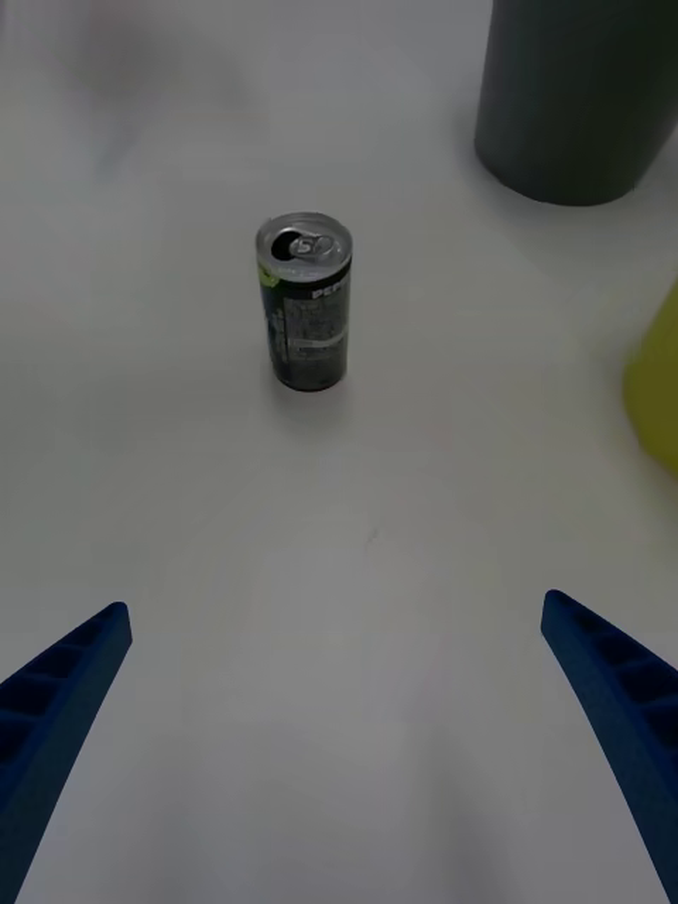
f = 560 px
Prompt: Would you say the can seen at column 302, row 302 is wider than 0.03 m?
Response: Yes

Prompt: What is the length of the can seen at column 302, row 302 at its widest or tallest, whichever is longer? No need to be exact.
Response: Roughly 0.11 m at its longest.

